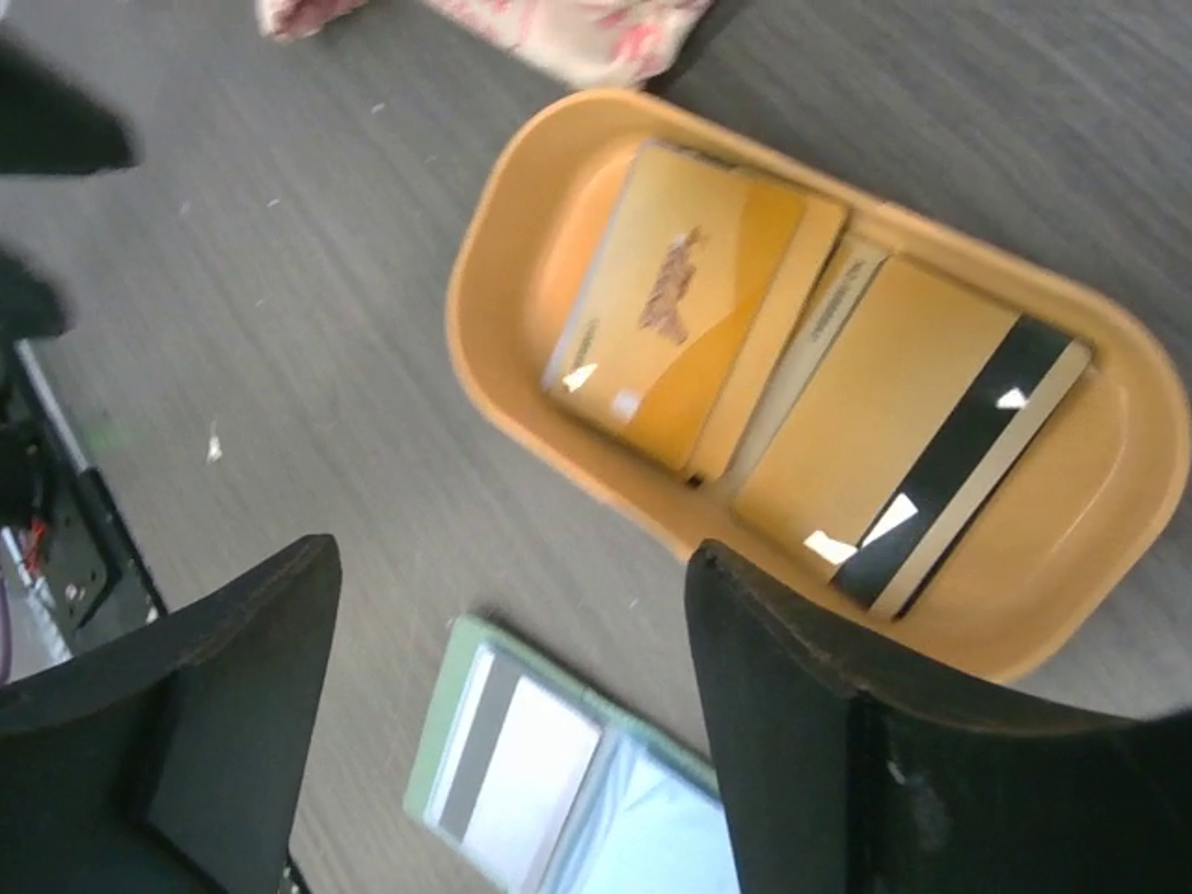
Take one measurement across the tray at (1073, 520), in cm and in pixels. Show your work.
Real size ≈ 18.9 cm
Opposite edges: (464, 239), (1151, 541)
Size in pixels = √((1151 - 464)² + (541 - 239)²) = 750 px
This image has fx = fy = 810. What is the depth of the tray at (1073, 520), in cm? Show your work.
Depth = focal length × real size / size in pixels = 810 × 18.9 / 750 = 20.4 cm
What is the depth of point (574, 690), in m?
0.290
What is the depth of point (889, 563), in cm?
21.8
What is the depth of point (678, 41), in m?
0.234
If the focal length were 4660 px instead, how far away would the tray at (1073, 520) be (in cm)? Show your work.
Depth = focal length × real size / size in pixels = 4660 × 18.9 / 750 = 117.4 cm
